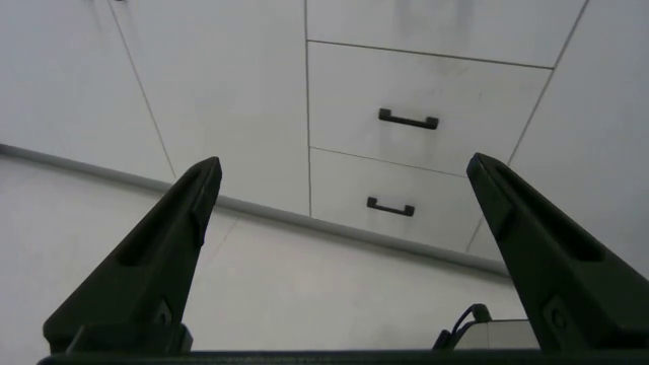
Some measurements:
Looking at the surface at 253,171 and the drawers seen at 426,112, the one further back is the surface at 253,171.
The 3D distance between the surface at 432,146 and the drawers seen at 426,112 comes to 7 cm.
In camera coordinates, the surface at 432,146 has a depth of 60 cm.
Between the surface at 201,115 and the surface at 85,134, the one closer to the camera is the surface at 201,115.
